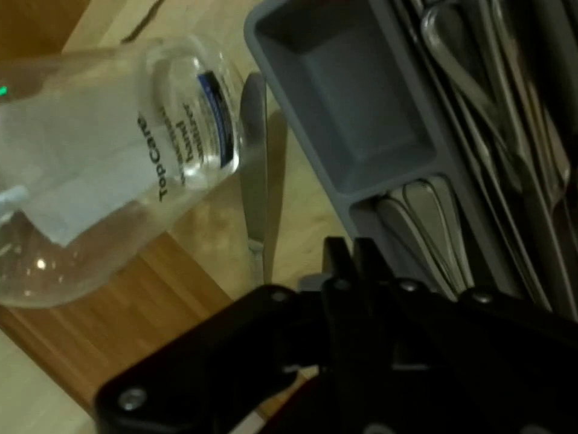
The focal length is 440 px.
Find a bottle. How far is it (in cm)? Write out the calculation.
Pixel: (93, 145)
Opposite edges: (56, 55), (95, 287)
Span in pixels = sqrt((95 - 56)^2 + (287 - 55)^2) = 235 px
Actual span ≈ 10.1 cm
Distance = focal length * actual span / span in pixels = 440 * 10.1 / 235 = 18.9 cm
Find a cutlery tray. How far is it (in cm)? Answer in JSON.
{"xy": [369, 103], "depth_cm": 27.2}
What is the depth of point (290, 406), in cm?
8.6
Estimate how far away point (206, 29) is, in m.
0.289
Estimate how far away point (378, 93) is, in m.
0.268
